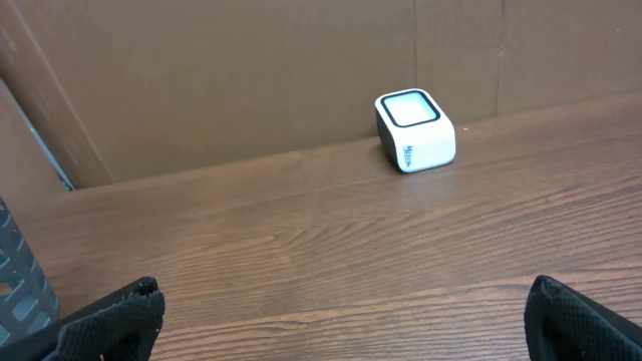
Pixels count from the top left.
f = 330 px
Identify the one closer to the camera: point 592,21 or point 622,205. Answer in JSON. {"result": "point 622,205"}
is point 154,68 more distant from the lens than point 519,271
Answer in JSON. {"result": true}
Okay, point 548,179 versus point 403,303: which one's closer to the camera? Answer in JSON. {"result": "point 403,303"}
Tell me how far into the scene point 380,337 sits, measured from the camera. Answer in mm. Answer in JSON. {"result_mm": 264}
